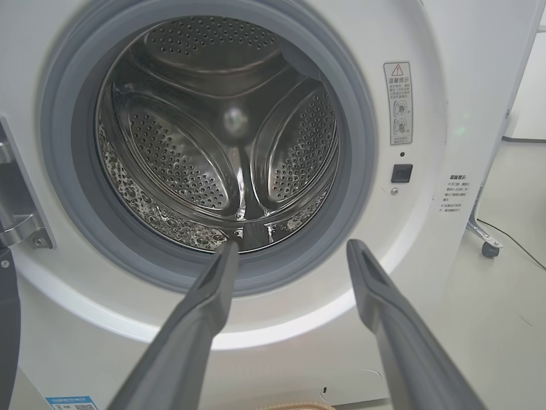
**Could you estimate how far the surface at [520, 158] is from the camera? Use metres. Round it. Return JSON.**
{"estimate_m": 1.96}

**How far off is the surface at [0, 356] from the surface at [520, 158]? Use metres. Round it. Return JSON.**
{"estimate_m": 2.76}

**Can you tell how far the surface at [96, 386] is from the camera? Use metres. Round it. Return JSON.**
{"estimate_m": 0.36}

**What's the range from the camera to the surface at [402, 189]? Use metres. Round it. Return JSON.**
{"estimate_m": 0.30}

